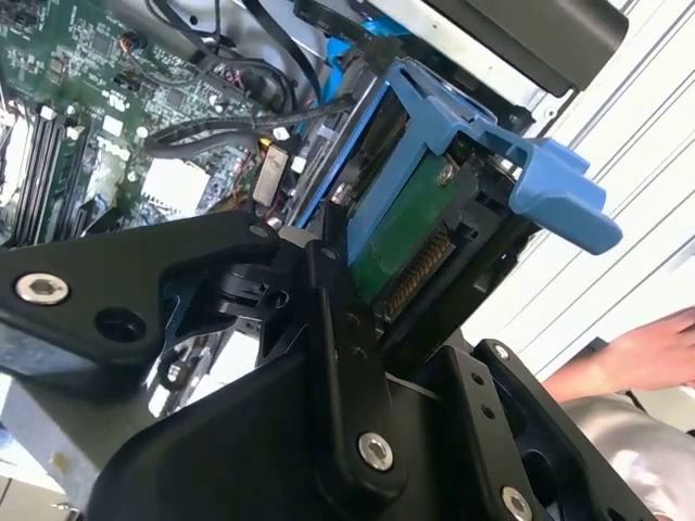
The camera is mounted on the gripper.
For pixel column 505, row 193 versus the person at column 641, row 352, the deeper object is the person at column 641, row 352.
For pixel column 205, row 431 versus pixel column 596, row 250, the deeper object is pixel column 596, row 250.
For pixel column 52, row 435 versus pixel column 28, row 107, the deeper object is pixel column 28, row 107.
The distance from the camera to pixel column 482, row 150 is 4.2 inches.
